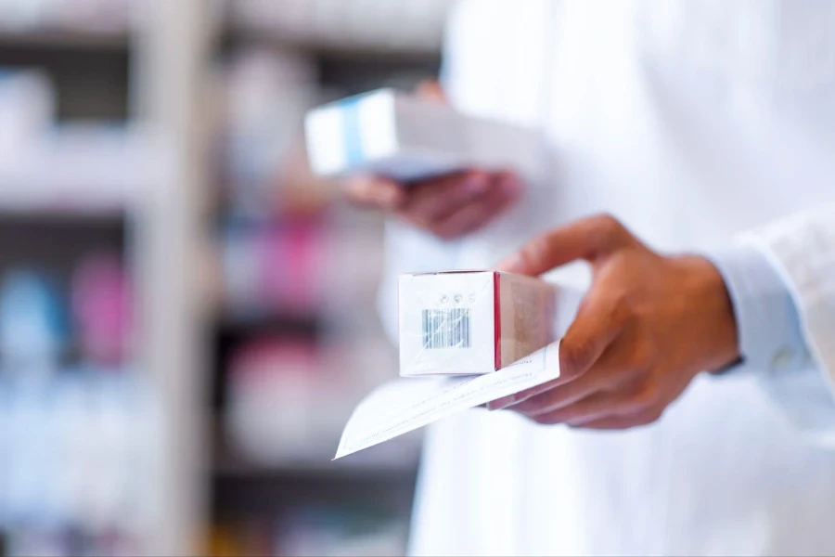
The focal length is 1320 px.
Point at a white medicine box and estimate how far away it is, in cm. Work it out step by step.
Location: (410, 138)
Endpoints: (304, 133), (540, 146)
Apparent size = sqrt((540 - 304)**2 + (146 - 133)**2) = 236 px
Physical size ~ 12.8 cm
Depth = focal length * physical size / apparent size = 1320 * 12.8 / 236 = 71.6 cm
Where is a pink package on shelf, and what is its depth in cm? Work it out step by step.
Location: (102, 308)
Endpoints: (98, 255), (107, 364)
Apparent size = sqrt((107 - 98)**2 + (364 - 255)**2) = 109 px
Physical size ~ 12.7 cm
Depth = focal length * physical size / apparent size = 1320 * 12.7 / 109 = 153.8 cm
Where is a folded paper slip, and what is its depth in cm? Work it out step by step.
Location: (440, 398)
Endpoints: (343, 432), (558, 359)
Apparent size = sqrt((558 - 343)**2 + (432 - 359)**2) = 227 px
Physical size ~ 9.0 cm
Depth = focal length * physical size / apparent size = 1320 * 9.0 / 227 = 52.3 cm
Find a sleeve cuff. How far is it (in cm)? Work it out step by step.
Location: (762, 314)
Endpoints: (736, 246), (784, 373)
Apparent size = sqrt((784 - 736)**2 + (373 - 246)**2) = 136 px
Physical size ~ 6.7 cm
Depth = focal length * physical size / apparent size = 1320 * 6.7 / 136 = 65.0 cm
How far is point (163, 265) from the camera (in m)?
1.46
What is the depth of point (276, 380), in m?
1.52
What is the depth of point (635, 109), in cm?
75.4
